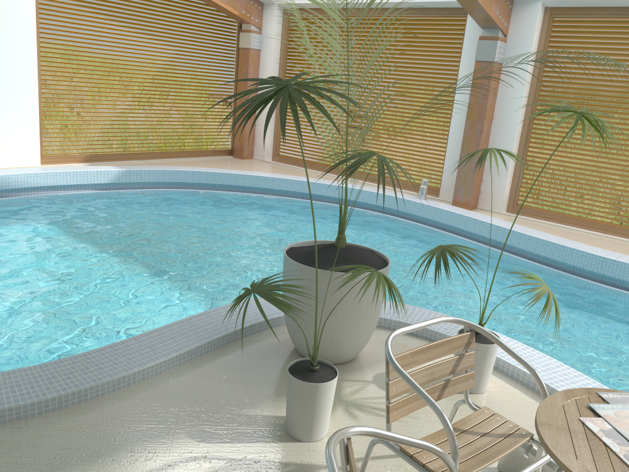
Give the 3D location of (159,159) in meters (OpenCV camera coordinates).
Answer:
(-2.86, -1.40, 10.26)

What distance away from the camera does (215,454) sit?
2.52m

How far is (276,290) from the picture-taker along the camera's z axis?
97.6 inches

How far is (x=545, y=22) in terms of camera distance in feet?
26.1

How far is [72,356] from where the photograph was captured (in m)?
3.06

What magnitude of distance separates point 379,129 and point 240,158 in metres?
3.04

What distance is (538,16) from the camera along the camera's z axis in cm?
782

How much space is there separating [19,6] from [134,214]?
3.44m

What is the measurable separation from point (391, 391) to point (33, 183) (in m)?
7.22

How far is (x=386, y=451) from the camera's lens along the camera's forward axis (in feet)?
8.72

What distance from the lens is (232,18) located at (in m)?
10.8

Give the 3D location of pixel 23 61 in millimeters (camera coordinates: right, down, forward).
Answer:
(-4217, -2523, 8058)

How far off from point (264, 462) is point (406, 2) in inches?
327

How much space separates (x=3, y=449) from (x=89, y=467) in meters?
0.41

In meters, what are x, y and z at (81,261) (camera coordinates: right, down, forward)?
(-2.30, 0.25, 5.49)

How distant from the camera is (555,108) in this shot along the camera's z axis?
2.87 metres

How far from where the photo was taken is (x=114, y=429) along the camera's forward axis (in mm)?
2618

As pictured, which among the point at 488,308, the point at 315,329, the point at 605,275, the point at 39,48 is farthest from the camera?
the point at 39,48

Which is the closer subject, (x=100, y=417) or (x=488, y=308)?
(x=100, y=417)

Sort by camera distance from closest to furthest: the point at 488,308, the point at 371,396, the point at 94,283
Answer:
the point at 371,396 → the point at 94,283 → the point at 488,308

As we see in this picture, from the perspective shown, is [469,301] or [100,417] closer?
[100,417]

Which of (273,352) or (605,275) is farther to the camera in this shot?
(605,275)

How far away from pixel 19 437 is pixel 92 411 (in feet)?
1.09
